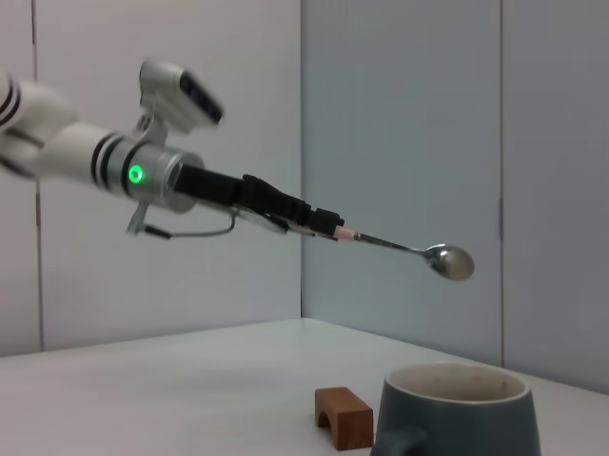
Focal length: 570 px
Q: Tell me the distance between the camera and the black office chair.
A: I'd need a view that shows the black office chair, and this one doesn't.
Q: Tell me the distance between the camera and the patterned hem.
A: I'd need a view that shows the patterned hem, and this one doesn't.
Q: What's farther from the viewpoint: the cup or the spot at pixel (288, 20)?
A: the spot at pixel (288, 20)
Q: Find the depth of the spot at pixel (220, 180).
A: 49.3 cm
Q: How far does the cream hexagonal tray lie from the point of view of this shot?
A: This image doesn't seem to have a cream hexagonal tray in it.
Q: How far are the spot at pixel (525, 96) and the spot at pixel (231, 436) from each other?
A: 47.6 cm
